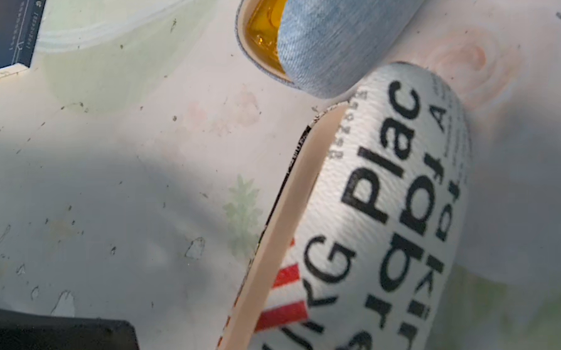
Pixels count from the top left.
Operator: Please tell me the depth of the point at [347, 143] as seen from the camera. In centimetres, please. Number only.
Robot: 10.6
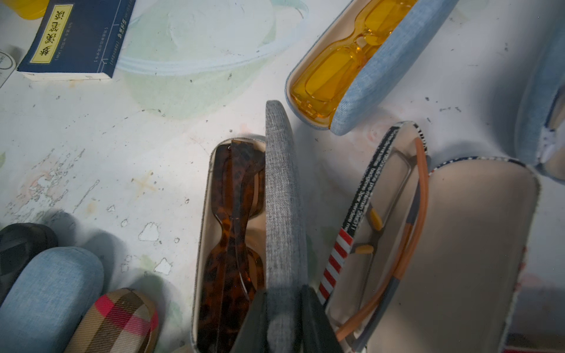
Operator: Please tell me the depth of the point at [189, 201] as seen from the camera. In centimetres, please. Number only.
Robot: 20.0
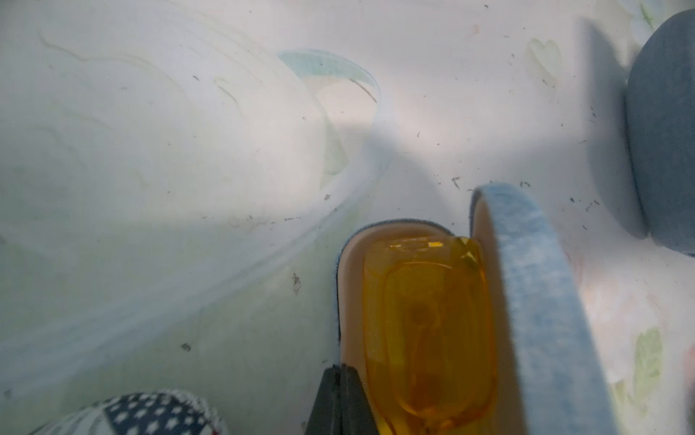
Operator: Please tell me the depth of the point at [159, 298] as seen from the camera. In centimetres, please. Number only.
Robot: 9.1
